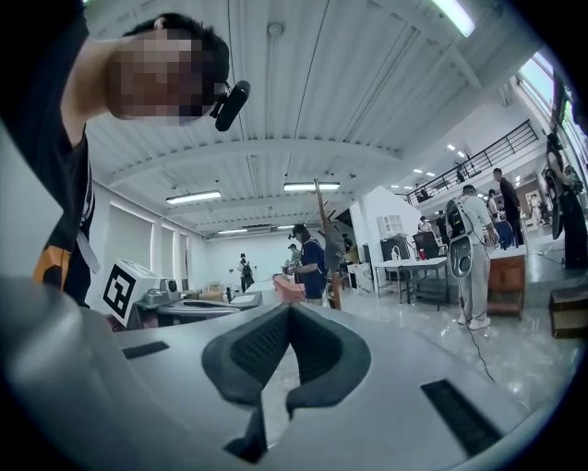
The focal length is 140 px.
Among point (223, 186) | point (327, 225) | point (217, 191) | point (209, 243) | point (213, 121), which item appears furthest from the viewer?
point (209, 243)

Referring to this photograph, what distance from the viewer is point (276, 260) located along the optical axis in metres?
4.433

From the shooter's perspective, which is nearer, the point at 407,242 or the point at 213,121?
the point at 213,121

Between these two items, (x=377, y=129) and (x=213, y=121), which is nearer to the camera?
(x=213, y=121)

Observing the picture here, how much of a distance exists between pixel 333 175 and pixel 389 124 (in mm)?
1628

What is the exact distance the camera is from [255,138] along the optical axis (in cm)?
172.4

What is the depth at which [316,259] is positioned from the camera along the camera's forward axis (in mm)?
1614

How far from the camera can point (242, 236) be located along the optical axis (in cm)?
446.1

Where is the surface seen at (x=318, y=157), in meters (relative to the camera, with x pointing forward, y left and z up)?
(2.380, -0.469, 1.462)

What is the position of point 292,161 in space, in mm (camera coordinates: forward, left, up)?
(2402, 33, 1384)

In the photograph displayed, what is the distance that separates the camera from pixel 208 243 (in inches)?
168.42

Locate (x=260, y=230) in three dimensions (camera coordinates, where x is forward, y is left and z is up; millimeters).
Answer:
(4525, 1100, 167)

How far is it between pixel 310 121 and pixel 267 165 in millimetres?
1144

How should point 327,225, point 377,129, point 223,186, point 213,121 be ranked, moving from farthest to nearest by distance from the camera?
point 223,186
point 377,129
point 213,121
point 327,225

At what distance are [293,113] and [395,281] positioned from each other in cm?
405.9

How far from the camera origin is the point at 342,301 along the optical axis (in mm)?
3246

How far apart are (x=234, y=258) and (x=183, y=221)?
2.008m

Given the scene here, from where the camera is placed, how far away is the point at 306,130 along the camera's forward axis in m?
1.726

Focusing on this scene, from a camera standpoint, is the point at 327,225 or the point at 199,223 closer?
the point at 327,225

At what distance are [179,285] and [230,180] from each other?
3.716 meters

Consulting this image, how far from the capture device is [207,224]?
13.570ft

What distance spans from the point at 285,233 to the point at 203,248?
285.8cm

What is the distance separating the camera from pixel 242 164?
7.403 feet
